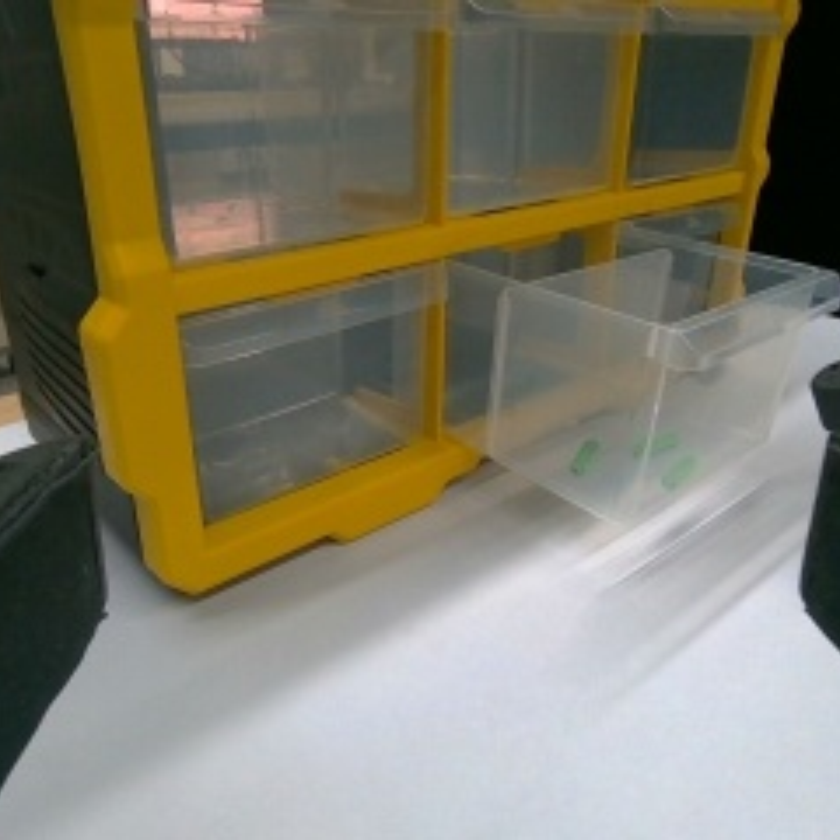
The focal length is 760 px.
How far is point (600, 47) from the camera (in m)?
0.333
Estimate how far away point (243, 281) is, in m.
0.246
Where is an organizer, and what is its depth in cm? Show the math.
Location: (358, 169)
Opposite edges: (5, 295), (813, 295)
Size in pixels = 813 - 5 = 808 px
Actual size: about 31.5 cm
Depth = focal length * actual size / size in pixels = 760 * 31.5 / 808 = 29.6 cm
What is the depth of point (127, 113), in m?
0.205
